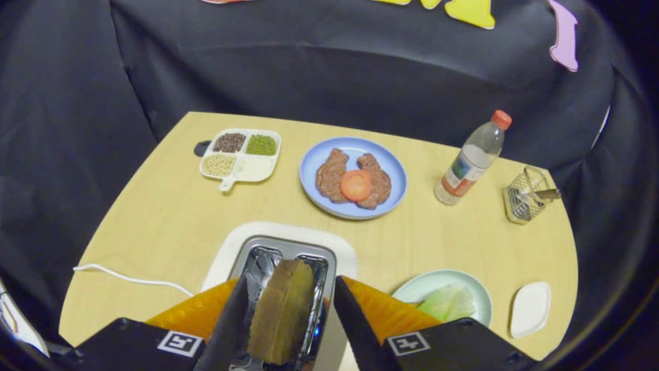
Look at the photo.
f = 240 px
* **camera proximity the spot at pixel (x=286, y=221) vs the plate at (x=408, y=291):** the plate at (x=408, y=291)
* **the spot at pixel (x=100, y=186) camera distance:** 20.1 inches
* **range to the spot at pixel (x=426, y=102):** 24.5 inches
* **the spot at pixel (x=187, y=240) distance to camera:** 13.1 inches
* **the spot at pixel (x=131, y=118) distance from lens:** 22.2 inches
